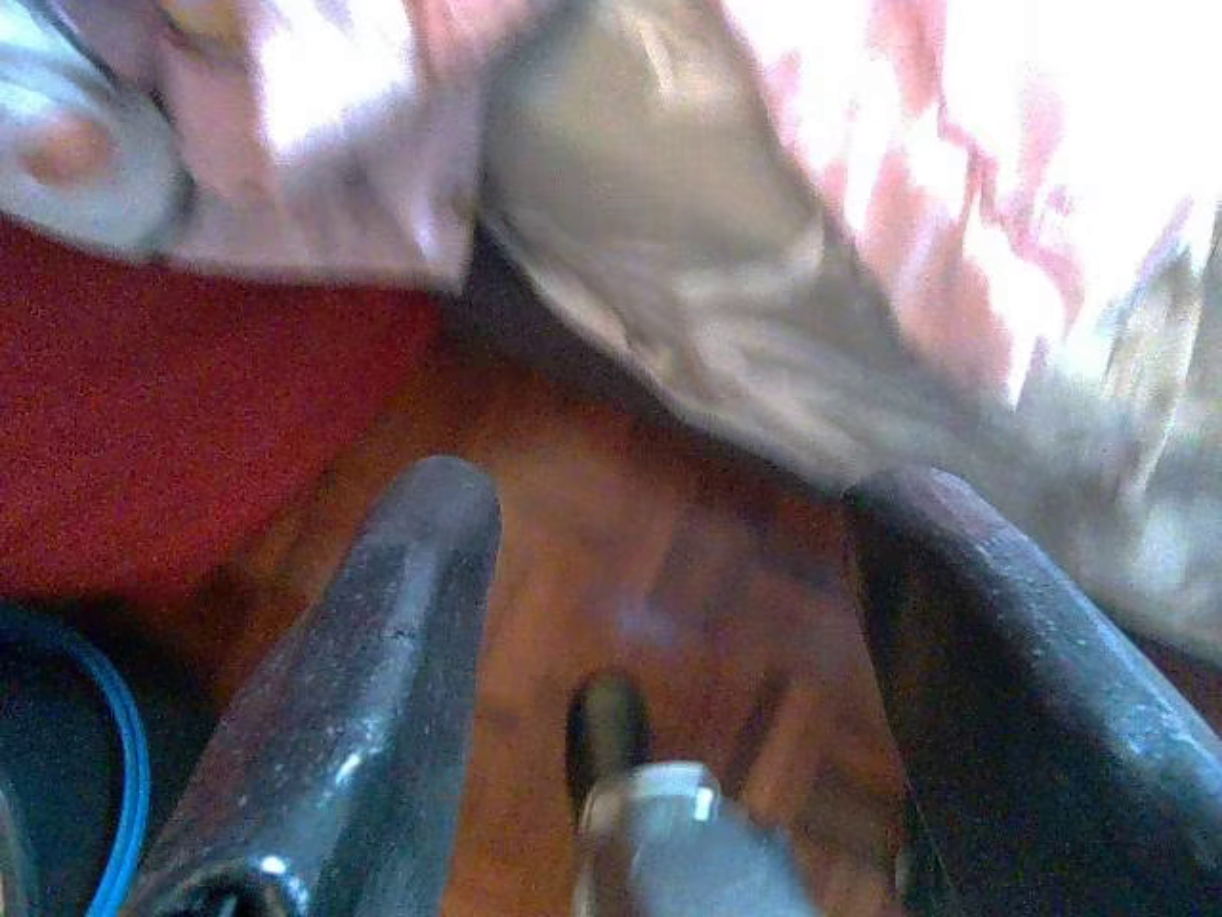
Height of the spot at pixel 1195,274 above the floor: 0.432 metres.
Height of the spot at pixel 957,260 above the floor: 0.431 metres.
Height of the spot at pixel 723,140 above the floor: 0.427 metres.
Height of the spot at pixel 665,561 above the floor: 0.000 metres.
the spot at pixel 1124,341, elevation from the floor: 0.419 metres.
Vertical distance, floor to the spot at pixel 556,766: 0.000 metres.
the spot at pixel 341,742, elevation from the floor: 0.621 metres.
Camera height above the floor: 0.679 metres.
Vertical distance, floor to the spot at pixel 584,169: 0.401 metres.
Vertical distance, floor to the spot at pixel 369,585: 0.610 metres.
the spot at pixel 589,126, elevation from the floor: 0.417 metres.
